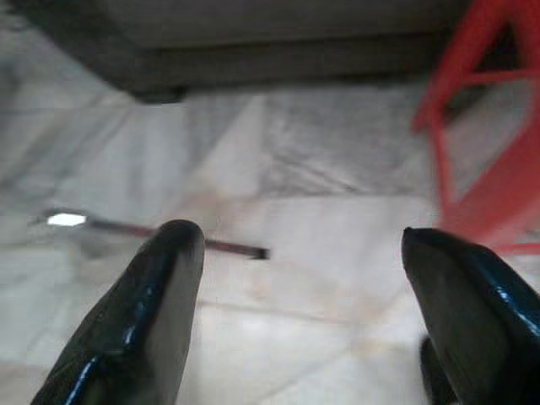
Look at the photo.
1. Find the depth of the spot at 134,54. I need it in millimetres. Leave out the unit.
755
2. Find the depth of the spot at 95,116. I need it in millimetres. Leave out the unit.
979
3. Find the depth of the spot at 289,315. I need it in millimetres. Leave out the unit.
673
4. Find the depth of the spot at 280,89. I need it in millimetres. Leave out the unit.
857
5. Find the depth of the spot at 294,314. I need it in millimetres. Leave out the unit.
672
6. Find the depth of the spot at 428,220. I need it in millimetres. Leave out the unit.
671
